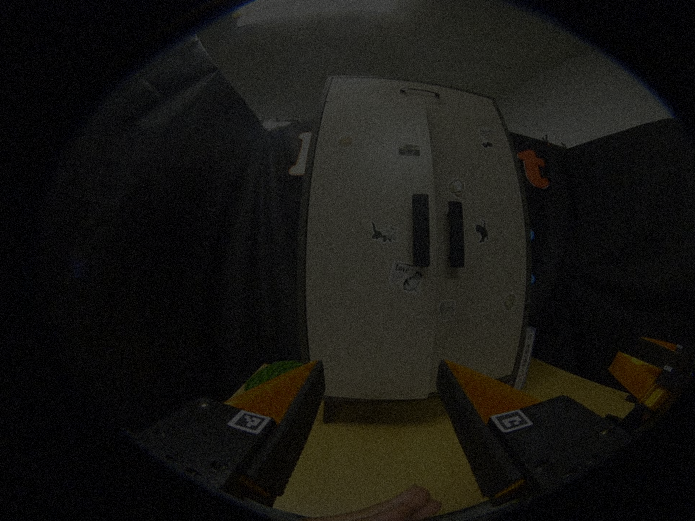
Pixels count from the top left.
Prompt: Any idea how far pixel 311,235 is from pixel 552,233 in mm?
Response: 735 millimeters.

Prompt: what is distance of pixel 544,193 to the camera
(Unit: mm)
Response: 517 millimeters.

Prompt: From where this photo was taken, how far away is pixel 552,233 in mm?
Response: 525 millimeters.

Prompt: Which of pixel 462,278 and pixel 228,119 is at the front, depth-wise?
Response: Pixel 462,278.

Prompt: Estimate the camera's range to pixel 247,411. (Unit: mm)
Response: 70 millimeters.

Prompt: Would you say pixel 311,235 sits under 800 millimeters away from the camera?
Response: Yes.

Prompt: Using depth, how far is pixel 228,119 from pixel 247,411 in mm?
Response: 692 millimeters.

